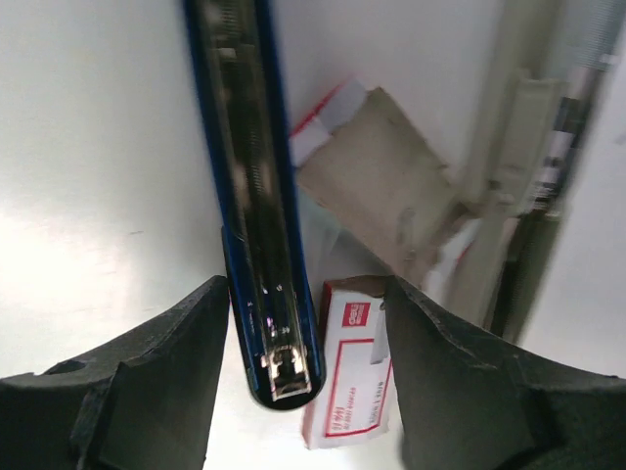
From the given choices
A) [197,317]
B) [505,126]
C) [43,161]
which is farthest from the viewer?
[505,126]

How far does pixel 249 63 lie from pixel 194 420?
9.5cm

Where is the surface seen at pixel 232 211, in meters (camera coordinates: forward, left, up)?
(0.125, 0.024, 0.007)

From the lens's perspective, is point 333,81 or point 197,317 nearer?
point 197,317

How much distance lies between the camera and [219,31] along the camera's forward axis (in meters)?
0.114

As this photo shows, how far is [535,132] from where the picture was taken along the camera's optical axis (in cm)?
13.8

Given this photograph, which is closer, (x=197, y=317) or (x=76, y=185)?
(x=197, y=317)

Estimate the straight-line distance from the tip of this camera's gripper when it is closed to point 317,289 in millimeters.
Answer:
13

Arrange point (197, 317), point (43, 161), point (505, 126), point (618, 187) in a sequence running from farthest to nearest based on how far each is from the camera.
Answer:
point (618, 187), point (505, 126), point (43, 161), point (197, 317)

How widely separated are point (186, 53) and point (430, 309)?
0.338ft

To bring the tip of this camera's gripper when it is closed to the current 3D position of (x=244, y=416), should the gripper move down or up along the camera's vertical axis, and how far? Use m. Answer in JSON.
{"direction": "down", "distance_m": 0.059}

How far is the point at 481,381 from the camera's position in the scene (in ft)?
0.219

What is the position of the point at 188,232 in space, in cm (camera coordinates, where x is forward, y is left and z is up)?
(14.5, 4.3, 0.1)

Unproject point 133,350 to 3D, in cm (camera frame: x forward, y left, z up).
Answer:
(8.2, 3.5, -2.3)

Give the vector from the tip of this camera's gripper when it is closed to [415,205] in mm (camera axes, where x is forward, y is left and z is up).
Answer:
(12, -42, 29)

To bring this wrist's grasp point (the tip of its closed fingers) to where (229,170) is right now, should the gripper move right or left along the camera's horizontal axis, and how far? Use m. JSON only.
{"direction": "left", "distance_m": 0.022}

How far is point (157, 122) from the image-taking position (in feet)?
0.431

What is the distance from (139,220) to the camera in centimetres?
13.9

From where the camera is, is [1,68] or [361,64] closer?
[1,68]

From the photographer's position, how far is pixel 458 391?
7.7cm

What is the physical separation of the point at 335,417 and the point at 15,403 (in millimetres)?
146

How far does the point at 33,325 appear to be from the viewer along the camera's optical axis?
14.1 centimetres

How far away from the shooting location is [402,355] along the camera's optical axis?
0.393 feet

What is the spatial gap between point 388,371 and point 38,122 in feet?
0.494

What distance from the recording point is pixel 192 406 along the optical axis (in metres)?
0.100

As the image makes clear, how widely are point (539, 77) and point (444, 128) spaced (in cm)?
3.4

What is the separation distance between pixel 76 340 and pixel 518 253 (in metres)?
0.160
